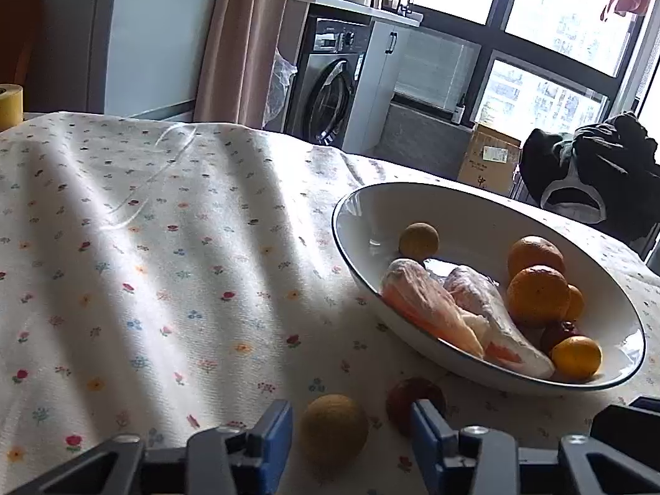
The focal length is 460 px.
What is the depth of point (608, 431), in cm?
14.3
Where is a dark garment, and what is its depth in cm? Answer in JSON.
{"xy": [596, 171], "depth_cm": 105.8}
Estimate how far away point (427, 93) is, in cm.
266.2
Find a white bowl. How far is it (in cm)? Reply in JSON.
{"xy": [352, 213], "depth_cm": 27.8}
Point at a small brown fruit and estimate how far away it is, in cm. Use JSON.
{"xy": [419, 240], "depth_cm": 30.0}
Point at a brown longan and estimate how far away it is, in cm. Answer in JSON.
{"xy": [333, 429], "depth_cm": 17.0}
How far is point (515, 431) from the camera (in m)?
0.21
